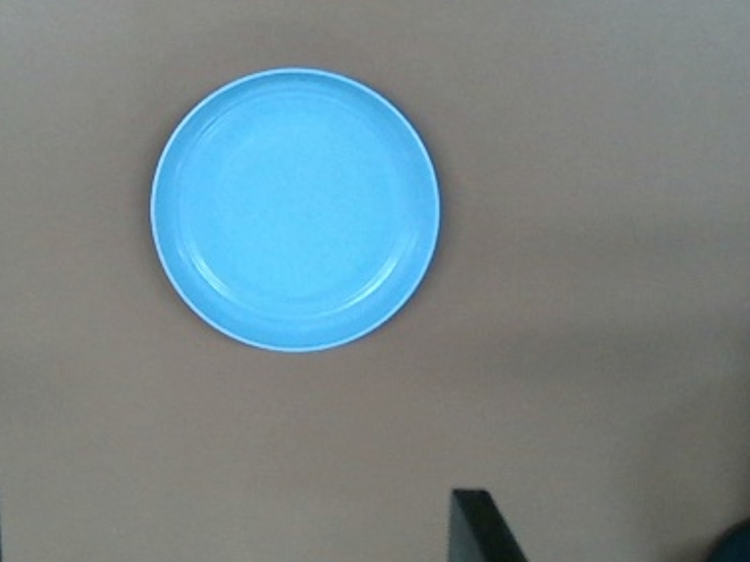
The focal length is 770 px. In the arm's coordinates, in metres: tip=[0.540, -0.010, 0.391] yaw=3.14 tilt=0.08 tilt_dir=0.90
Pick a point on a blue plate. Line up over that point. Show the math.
Blue plate: at (295, 212)
Where the gripper would land: (286, 217)
Gap right in the image ≈ 0.007 m
Gap up in the image ≈ 0.003 m
Image right, in the arm's axes = (cos(yaw), sin(yaw)) = (cos(3.14), sin(3.14)) = (-1.000, 0.002)
Image up, in the arm's axes = (-sin(yaw), cos(yaw)) = (-0.002, -1.000)
Move = gap right × image right + gap up × image up = 0.007 × (-1.000, 0.002) + 0.003 × (-0.002, -1.000) = (-0.007, -0.003) m
Goal = tip + move = (0.540, -0.010) + (-0.007, -0.003) = (0.533, -0.013) m
Distance to move = √((-0.007)² + (-0.003)²) = 0.008 m
Already lined up (within 0.02 m)? 0.008 < 0.02, so yes
